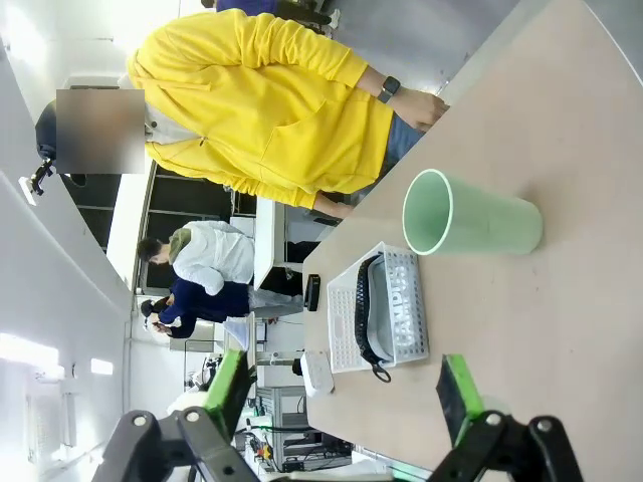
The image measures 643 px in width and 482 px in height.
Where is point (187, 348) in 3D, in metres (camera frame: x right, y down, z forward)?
(-2.133, 1.575, 5.358)

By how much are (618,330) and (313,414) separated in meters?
0.993

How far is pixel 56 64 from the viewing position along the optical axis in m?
2.549

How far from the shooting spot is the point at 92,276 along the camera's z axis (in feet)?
11.818

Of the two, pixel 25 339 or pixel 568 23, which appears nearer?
pixel 568 23

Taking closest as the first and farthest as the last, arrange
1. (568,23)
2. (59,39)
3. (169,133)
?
1. (568,23)
2. (169,133)
3. (59,39)

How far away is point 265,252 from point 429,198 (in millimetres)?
1824

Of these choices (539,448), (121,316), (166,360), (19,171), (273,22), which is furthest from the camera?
(166,360)

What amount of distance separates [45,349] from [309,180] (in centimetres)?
282.4

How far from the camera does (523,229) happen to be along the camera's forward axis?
36.3 cm

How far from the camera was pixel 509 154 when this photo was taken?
17.06 inches

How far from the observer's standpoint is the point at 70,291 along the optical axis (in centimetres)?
297.3

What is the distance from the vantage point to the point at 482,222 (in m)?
0.335

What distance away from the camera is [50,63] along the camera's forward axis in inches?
98.33

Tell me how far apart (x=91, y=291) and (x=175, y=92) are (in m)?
3.747

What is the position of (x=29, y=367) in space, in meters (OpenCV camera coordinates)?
(-2.179, 0.877, 1.989)

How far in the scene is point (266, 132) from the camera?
789mm

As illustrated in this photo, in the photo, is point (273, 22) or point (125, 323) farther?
point (125, 323)

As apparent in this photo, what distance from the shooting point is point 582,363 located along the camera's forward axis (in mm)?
306

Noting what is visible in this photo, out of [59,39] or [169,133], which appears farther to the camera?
[59,39]

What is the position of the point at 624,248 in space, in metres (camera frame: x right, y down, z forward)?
(0.298, -0.001, 0.273)

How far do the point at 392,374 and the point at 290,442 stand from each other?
2112 mm

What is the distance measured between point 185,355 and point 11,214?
390.6 cm
